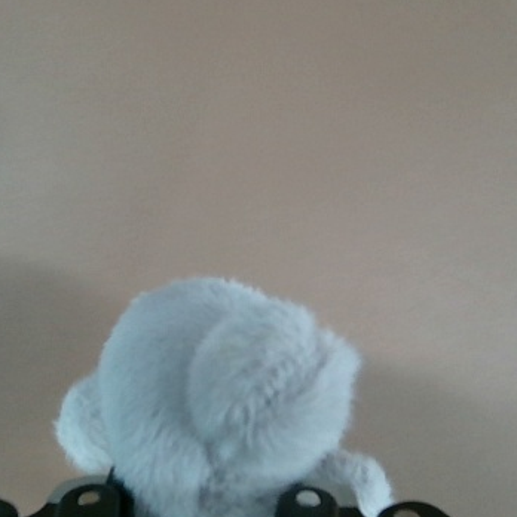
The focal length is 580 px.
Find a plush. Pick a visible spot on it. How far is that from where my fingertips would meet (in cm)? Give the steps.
Where the fingertips would meet: pixel (212, 476), depth ≈ 16.4 cm
Plush: pixel (216, 401), depth ≈ 12.3 cm
Ahead = object depth − fingertip depth = 12.3 − 16.4 = -4.1 cm
Right of the fingertips ≈ 0.3 cm
Down from the fingertips ≈ -3.2 cm
Straight-line distance = √(ahead² + right² + down²) = √((-4.1)² + 0.3² + (-3.2)²) = 5.2 cm
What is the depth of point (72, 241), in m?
0.319
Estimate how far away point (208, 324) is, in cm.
13.6
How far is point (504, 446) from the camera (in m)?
0.346
